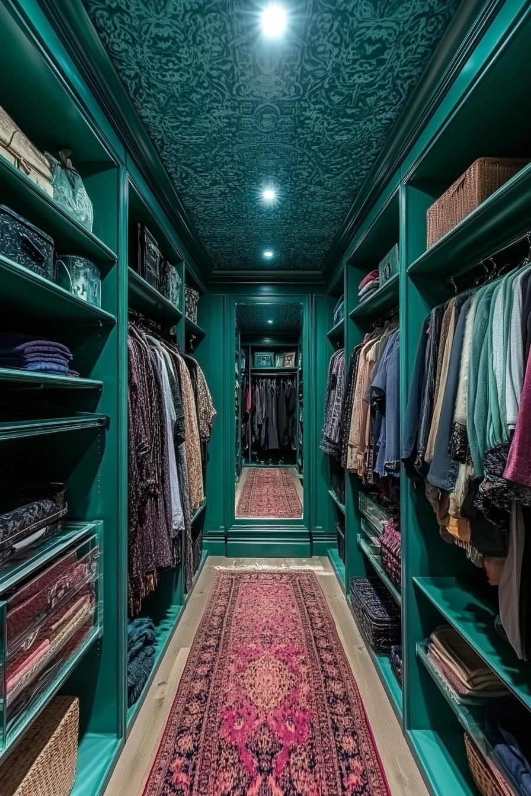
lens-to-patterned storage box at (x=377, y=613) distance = 156 cm
